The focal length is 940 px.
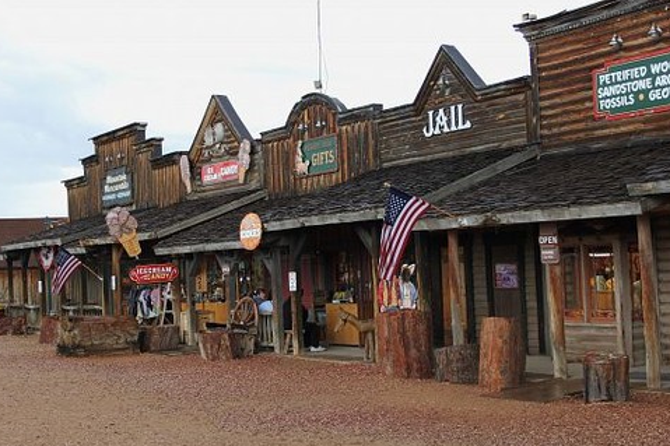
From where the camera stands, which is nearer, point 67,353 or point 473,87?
point 473,87

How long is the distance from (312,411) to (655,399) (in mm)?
4127

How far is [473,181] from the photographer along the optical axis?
49.9ft

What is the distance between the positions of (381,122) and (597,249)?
5959 mm

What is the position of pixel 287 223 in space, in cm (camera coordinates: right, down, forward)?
(-86, 0, 1704)

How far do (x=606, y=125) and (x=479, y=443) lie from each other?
736cm

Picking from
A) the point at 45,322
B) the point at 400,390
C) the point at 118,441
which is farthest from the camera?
the point at 45,322

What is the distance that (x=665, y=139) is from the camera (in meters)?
13.7

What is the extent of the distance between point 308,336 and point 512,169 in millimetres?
6281

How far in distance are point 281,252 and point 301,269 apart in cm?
84

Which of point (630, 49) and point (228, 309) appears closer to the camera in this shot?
point (630, 49)

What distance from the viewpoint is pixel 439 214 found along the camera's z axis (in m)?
13.8

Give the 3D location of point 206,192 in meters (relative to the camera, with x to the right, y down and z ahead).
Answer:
(-3.51, -0.84, 25.72)

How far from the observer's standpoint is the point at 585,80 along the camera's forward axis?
592 inches

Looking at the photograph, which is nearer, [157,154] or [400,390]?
[400,390]

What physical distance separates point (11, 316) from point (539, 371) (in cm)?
2374

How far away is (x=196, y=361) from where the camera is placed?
18524 mm

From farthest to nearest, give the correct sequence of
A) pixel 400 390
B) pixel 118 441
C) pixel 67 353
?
pixel 67 353 > pixel 400 390 > pixel 118 441

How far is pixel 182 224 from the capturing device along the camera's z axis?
883 inches

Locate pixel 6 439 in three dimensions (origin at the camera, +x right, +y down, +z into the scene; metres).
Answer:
(-3.69, 2.43, 10.55)

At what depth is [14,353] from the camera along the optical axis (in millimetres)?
22484

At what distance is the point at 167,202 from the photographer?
27.6m

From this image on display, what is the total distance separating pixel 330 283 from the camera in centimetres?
2112
